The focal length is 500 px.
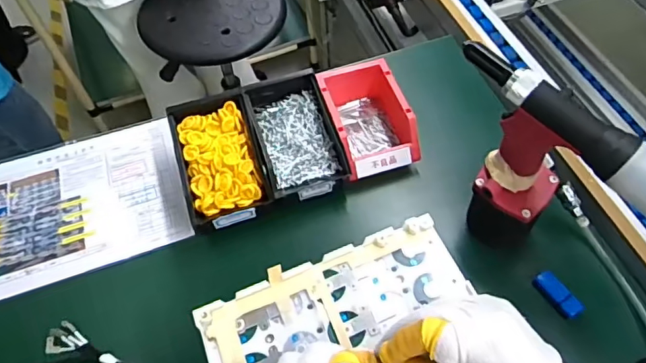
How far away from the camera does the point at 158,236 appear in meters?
0.66

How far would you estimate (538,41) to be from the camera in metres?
1.33

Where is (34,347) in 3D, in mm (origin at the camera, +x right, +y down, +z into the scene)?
(-324, 184, 599)

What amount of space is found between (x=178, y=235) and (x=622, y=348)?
545 mm

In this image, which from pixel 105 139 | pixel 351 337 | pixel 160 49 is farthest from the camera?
pixel 160 49

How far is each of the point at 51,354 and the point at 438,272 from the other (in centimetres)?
44.1

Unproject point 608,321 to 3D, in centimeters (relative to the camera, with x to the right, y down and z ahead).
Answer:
(34.0, 16.4, 60.3)

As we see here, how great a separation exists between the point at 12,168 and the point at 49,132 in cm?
59.8

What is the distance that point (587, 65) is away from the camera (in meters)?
1.26

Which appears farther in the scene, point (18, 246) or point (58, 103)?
point (58, 103)

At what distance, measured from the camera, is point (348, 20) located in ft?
4.76

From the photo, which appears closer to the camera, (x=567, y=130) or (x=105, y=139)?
(x=567, y=130)

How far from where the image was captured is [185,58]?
106.4 cm

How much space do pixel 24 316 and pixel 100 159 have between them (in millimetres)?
228

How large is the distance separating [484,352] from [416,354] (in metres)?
0.05

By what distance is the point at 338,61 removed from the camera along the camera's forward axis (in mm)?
1659

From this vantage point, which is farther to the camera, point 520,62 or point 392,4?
point 392,4

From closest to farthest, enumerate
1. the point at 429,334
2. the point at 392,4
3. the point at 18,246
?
the point at 429,334
the point at 18,246
the point at 392,4

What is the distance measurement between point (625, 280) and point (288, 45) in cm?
134.8

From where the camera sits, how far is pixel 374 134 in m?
0.74

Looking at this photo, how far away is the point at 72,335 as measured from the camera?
1.979 ft

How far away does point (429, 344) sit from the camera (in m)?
0.36

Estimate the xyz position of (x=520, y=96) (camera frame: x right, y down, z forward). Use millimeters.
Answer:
(188, -82, 468)
